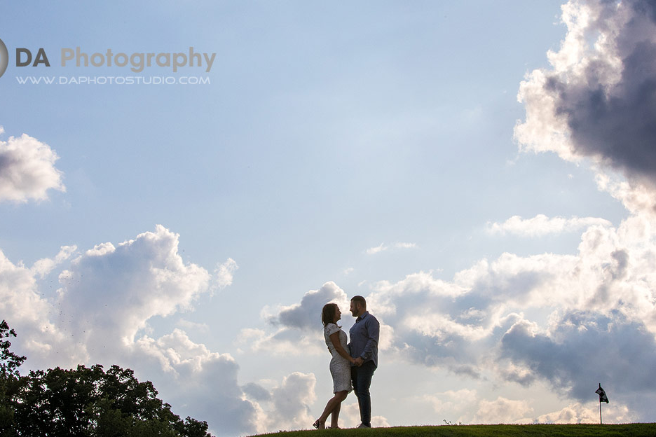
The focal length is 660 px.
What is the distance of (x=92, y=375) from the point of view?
62214mm

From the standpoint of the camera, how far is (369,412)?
53.1 ft

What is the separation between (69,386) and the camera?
199 feet

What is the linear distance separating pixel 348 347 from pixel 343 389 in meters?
0.99

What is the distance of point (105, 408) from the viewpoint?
181 feet

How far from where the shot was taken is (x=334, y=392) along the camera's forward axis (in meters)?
15.9

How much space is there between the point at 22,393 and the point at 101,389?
6.58 metres

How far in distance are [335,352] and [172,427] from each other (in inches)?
1885

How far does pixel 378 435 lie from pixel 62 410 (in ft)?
170

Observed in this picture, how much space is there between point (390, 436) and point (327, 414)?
5.74ft

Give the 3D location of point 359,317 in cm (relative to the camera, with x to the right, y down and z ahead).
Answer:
(76, 240, 1596)

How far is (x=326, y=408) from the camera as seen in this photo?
16.1 m

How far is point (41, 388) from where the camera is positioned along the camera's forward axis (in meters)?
60.2

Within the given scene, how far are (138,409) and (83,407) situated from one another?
477cm

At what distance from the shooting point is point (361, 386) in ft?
51.7

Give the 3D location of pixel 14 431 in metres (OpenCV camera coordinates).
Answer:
(-25.68, 17.54, 55.43)

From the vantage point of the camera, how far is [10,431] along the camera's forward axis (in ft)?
166

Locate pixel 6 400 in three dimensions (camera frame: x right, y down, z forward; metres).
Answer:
(-21.81, 12.44, 45.92)
